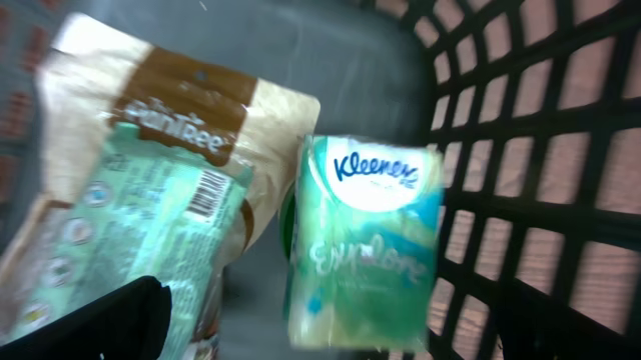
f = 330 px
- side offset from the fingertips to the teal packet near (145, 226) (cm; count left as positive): +9
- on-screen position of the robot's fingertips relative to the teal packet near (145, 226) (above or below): below
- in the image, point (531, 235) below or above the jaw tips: above
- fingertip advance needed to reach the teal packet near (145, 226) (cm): 7
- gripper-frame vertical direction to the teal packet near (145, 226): down
